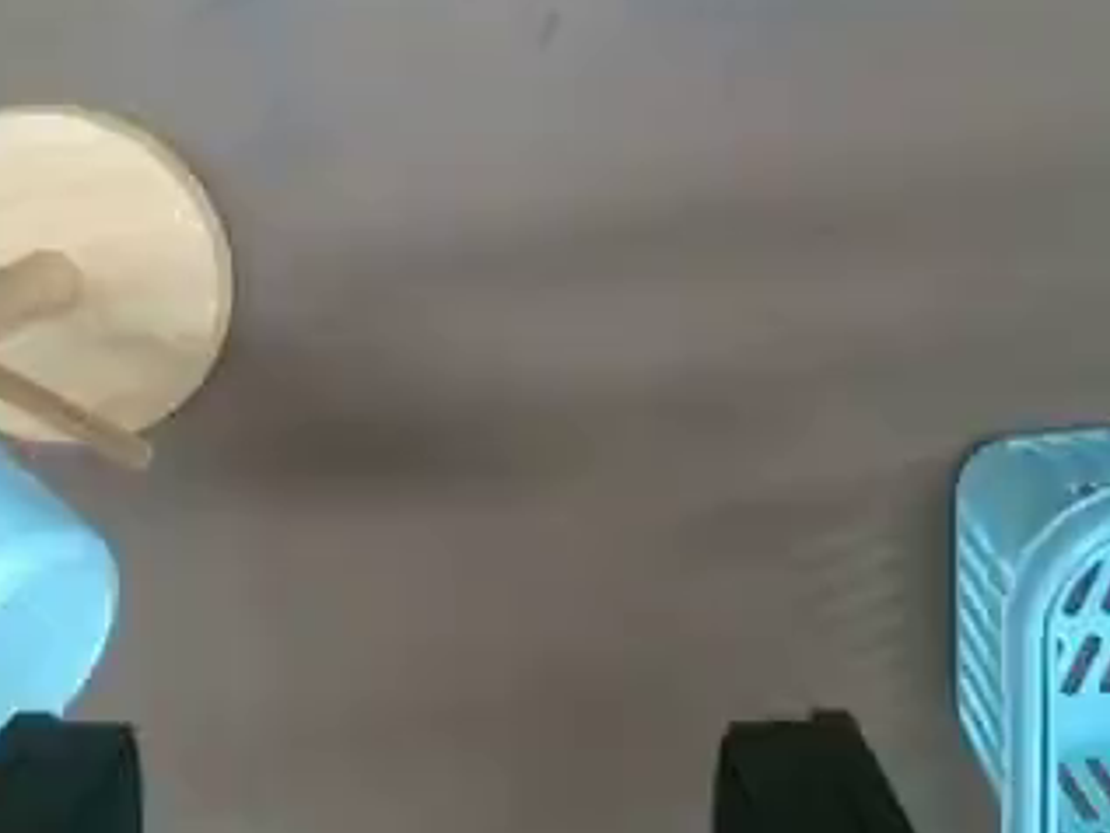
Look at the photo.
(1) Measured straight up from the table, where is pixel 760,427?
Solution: 0 mm
